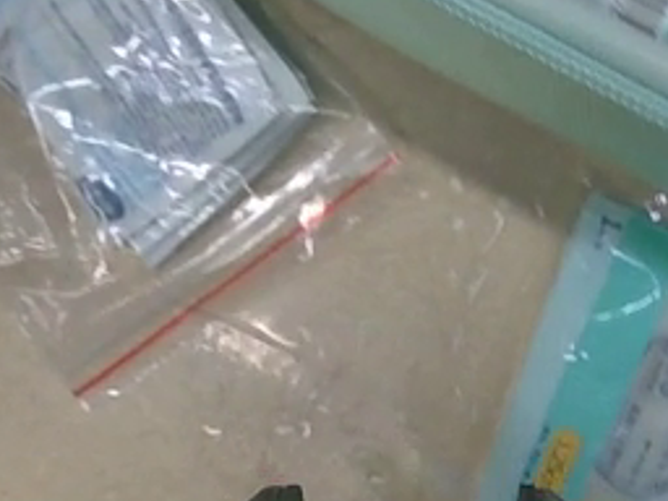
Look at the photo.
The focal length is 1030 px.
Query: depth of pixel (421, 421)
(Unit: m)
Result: 0.210
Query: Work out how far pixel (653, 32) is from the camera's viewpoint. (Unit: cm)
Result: 15.6
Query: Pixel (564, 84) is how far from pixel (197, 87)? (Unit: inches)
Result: 3.7
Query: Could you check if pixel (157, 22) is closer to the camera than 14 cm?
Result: No
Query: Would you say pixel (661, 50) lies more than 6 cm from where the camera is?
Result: Yes
